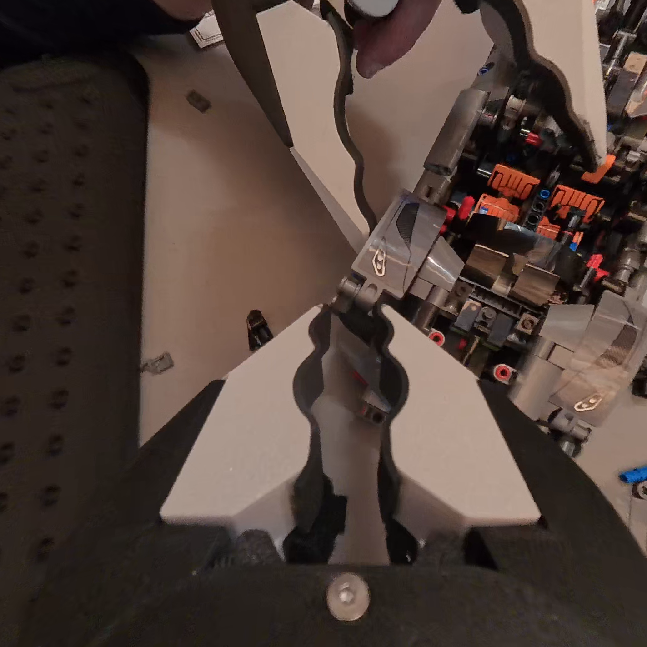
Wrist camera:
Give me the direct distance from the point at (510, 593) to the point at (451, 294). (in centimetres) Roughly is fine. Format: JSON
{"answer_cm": 13}

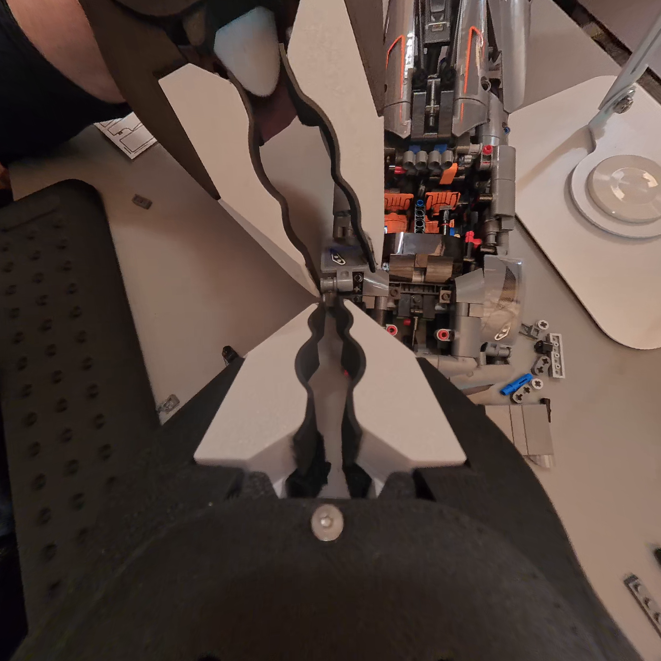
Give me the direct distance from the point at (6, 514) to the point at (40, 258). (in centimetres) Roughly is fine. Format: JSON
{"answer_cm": 20}

